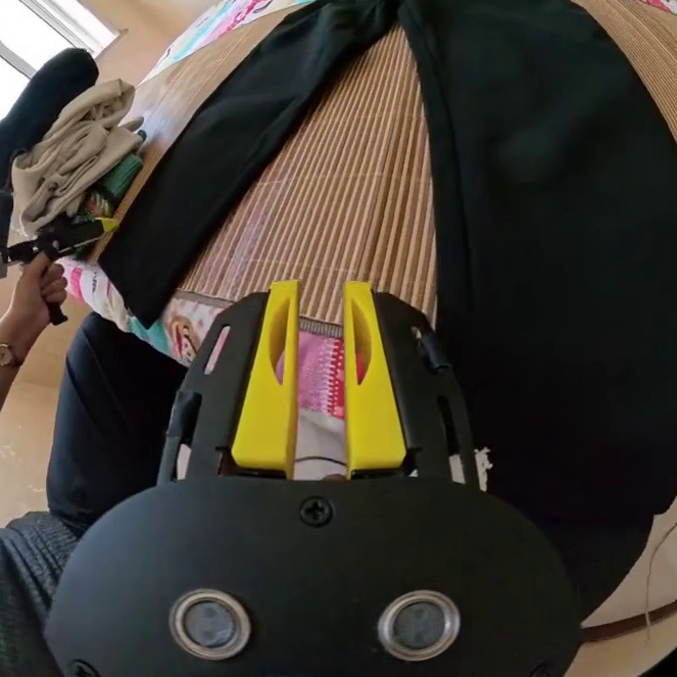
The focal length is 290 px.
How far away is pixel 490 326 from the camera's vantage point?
0.559ft

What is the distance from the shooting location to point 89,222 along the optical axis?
0.36m

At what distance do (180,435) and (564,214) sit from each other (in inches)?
9.96

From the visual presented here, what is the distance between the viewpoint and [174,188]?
334 mm

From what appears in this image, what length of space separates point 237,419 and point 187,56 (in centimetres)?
118.8

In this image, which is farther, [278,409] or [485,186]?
[485,186]

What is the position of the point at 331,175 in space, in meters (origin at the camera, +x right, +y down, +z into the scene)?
(-0.005, -0.153, 0.243)

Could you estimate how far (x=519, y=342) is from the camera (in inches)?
6.41

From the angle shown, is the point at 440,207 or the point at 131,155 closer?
the point at 440,207

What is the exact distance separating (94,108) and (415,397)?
702 millimetres

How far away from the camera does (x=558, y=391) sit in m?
0.15

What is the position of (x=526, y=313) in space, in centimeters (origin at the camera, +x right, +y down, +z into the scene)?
(12.1, -1.2, 16.4)

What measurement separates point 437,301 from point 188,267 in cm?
26.0

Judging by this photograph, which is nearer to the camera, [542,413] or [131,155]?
[542,413]

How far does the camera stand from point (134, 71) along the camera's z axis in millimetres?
883

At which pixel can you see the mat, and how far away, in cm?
[335,199], 23.3 cm

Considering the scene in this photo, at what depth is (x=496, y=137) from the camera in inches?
7.31

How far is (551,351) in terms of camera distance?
6.08 inches
